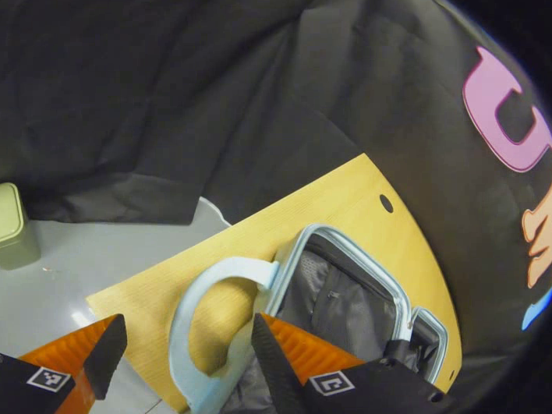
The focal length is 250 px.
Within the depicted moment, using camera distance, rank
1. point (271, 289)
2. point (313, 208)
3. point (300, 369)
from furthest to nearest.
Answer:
point (313, 208) → point (271, 289) → point (300, 369)

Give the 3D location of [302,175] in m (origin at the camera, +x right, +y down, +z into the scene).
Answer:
(0.096, -0.119, 0.851)

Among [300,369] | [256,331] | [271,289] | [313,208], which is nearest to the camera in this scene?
[300,369]

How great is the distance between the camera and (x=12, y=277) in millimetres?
461

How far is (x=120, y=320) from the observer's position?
0.359 ft

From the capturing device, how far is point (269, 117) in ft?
2.553

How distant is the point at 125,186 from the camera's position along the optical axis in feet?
2.336

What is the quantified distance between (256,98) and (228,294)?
68.1 cm

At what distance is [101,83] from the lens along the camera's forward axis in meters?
0.373

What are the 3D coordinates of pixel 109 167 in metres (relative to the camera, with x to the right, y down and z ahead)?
(-0.482, -0.145, 0.610)

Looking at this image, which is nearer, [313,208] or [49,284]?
[313,208]

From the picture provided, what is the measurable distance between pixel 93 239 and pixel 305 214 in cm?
79.4

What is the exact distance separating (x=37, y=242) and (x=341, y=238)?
958 mm

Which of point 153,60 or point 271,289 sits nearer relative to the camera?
point 271,289

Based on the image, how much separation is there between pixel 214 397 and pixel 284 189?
2.682ft

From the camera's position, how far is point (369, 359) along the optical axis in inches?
9.43

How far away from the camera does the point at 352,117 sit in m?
0.668

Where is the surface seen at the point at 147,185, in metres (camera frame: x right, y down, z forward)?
(-0.430, -0.087, 0.762)

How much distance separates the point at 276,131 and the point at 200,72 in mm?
353

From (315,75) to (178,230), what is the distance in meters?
0.829

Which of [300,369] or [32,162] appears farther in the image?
[32,162]

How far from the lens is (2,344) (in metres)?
0.313

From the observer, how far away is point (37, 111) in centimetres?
30.8
